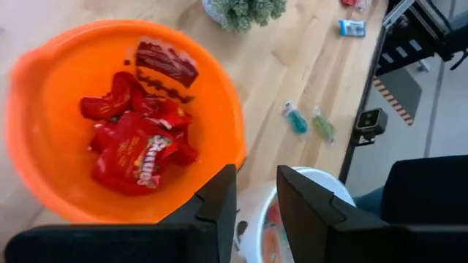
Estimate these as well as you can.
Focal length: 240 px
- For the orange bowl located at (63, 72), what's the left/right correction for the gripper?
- 142 mm left, more or less.
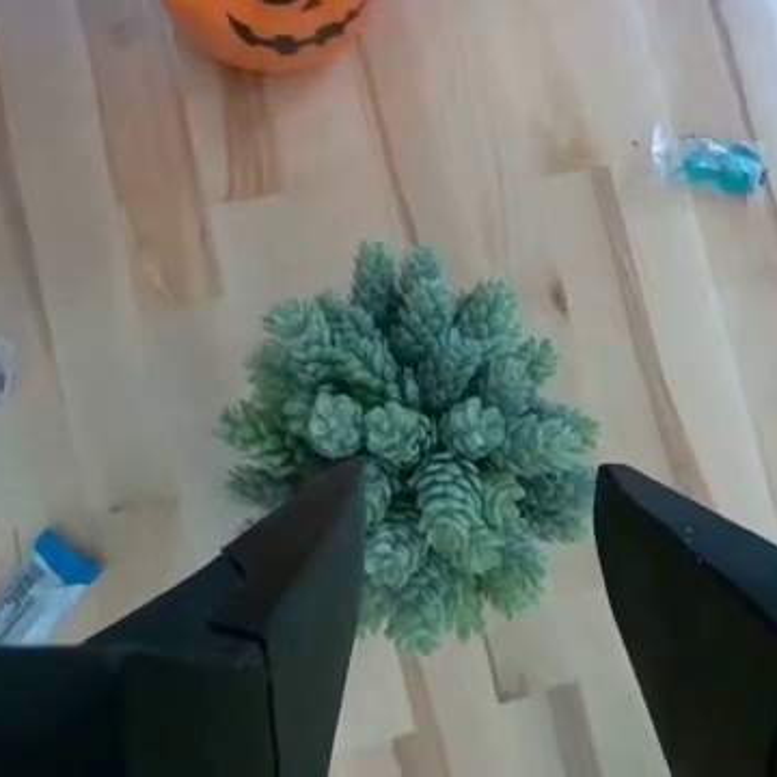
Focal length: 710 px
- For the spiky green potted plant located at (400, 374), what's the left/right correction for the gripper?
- 22 mm left, more or less.
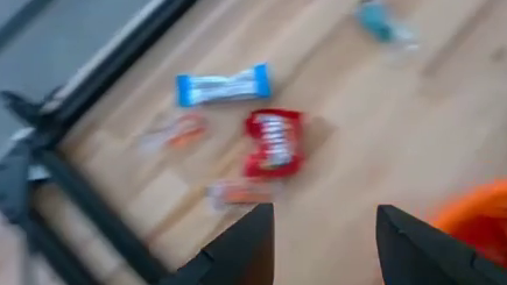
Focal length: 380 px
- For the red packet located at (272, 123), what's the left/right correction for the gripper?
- 29 mm left, more or less.
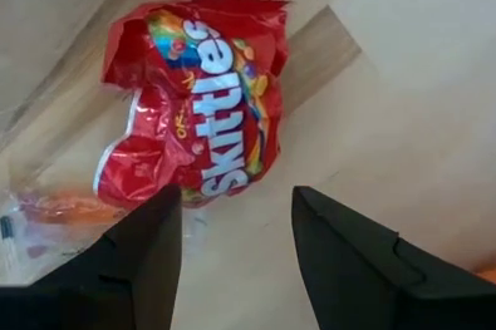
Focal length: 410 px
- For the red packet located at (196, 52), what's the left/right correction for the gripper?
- 11 mm left, more or less.
